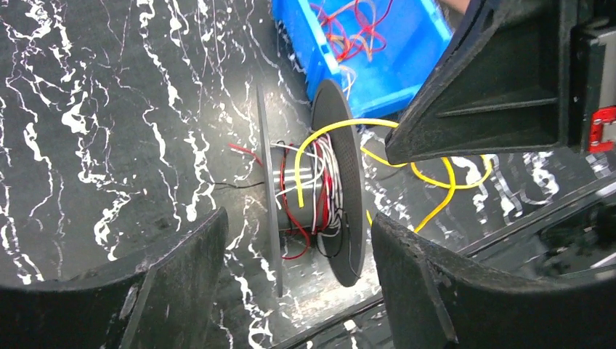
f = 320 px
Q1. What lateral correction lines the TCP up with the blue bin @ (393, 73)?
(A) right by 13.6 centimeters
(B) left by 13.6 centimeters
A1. (A)

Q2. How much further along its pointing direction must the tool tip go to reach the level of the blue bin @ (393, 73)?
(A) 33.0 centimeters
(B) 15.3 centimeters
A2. (A)

